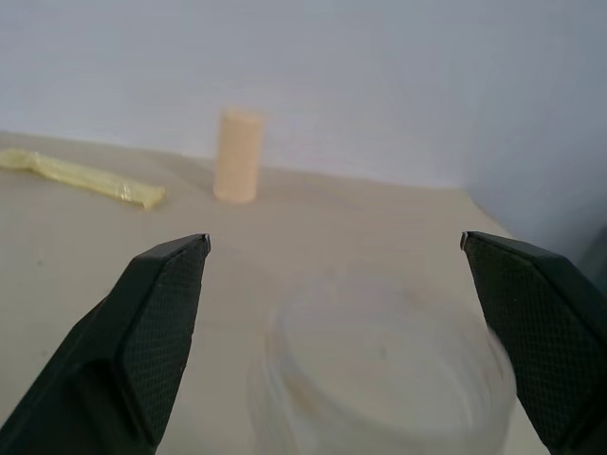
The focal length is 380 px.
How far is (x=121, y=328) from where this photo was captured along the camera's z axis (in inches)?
2.36

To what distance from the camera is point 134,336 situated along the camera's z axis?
0.061 metres

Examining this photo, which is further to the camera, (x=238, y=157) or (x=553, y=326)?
(x=238, y=157)

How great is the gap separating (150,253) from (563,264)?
0.085 meters

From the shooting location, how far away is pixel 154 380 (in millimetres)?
67

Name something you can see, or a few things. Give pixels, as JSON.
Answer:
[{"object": "clear empty vessel", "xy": [379, 371]}]

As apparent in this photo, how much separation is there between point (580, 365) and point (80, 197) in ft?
1.654

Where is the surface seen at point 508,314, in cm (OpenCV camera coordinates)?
(4.6, 1.9, 8.1)

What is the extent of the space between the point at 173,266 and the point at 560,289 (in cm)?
7.4

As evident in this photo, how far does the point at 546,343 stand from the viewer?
0.069 metres

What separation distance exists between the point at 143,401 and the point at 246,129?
45.1 centimetres

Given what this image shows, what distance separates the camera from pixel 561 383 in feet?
0.215

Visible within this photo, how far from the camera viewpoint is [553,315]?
6.7 centimetres

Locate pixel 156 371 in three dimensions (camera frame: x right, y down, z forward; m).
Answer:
(-0.026, 0.026, 0.068)

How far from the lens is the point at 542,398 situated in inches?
2.74

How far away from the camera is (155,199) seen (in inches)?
18.11

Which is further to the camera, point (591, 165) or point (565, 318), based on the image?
point (591, 165)

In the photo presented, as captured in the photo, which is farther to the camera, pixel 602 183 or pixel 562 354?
pixel 602 183
